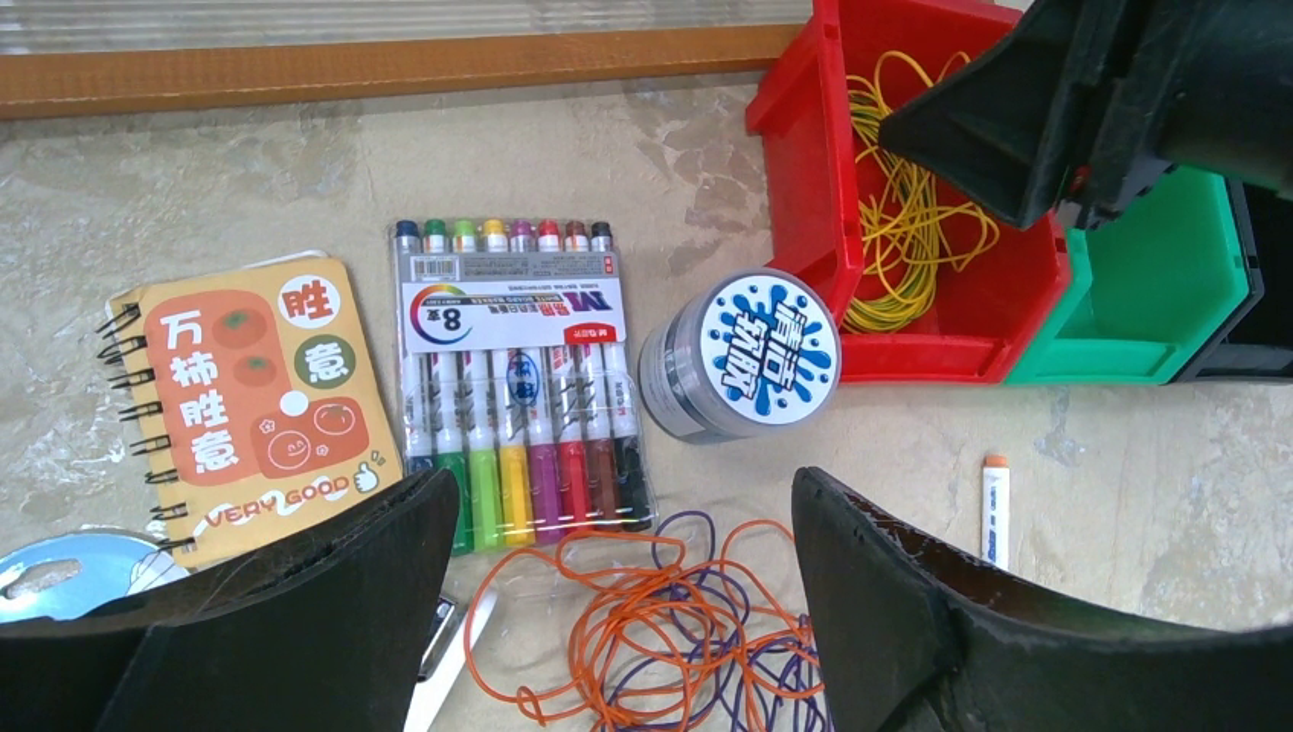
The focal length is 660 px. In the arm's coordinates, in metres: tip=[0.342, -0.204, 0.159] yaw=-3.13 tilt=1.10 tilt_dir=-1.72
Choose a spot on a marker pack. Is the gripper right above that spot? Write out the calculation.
Marker pack: at (519, 412)
Where the gripper would land: (538, 505)
Offset right in the image: about -0.010 m
Offset up in the image: about 0.038 m
Image right, in the arm's axes = (cos(yaw), sin(yaw)) = (cos(-3.13), sin(-3.13)) = (-1.000, -0.012)
Image up, in the arm's axes = (-sin(yaw), cos(yaw)) = (0.012, -1.000)
Move = offset right * image right + offset up * image up = -0.010 * (-1.000, -0.012) + 0.038 * (0.012, -1.000) = (0.010, -0.038) m
New position = tip + move = (0.342, -0.204) + (0.010, -0.038) = (0.352, -0.242) m
Distance to move = sqrt(0.010^2 + (-0.038)^2) = 0.039 m
Lined up (within 0.02 m)? 0.039 >= 0.02, so no
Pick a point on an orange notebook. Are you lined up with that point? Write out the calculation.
Orange notebook: at (240, 346)
Where the gripper would land: (538, 505)
Offset right in the image: about -0.115 m
Offset up in the image: about 0.056 m
Image right, in the arm's axes = (cos(yaw), sin(yaw)) = (cos(-3.13), sin(-3.13)) = (-1.000, -0.012)
Image up, in the arm's axes = (-sin(yaw), cos(yaw)) = (0.012, -1.000)
Move = offset right * image right + offset up * image up = -0.115 * (-1.000, -0.012) + 0.056 * (0.012, -1.000) = (0.116, -0.055) m
New position = tip + move = (0.342, -0.204) + (0.116, -0.055) = (0.458, -0.259) m
Distance to move = sqrt(0.116^2 + (-0.055)^2) = 0.128 m
Lined up (within 0.02 m)? 0.128 >= 0.02, so no
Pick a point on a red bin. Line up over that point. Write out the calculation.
Red bin: at (962, 346)
Where the gripper would land: (538, 505)
Offset right in the image: about 0.194 m
Offset up in the image: about 0.076 m
Image right, in the arm's axes = (cos(yaw), sin(yaw)) = (cos(-3.13), sin(-3.13)) = (-1.000, -0.012)
Image up, in the arm's axes = (-sin(yaw), cos(yaw)) = (0.012, -1.000)
Move = offset right * image right + offset up * image up = 0.194 * (-1.000, -0.012) + 0.076 * (0.012, -1.000) = (-0.193, -0.078) m
New position = tip + move = (0.342, -0.204) + (-0.193, -0.078) = (0.149, -0.282) m
Distance to move = sqrt((-0.193)^2 + (-0.078)^2) = 0.208 m
Lined up already (within 0.02 m)? 0.208 >= 0.02, so no
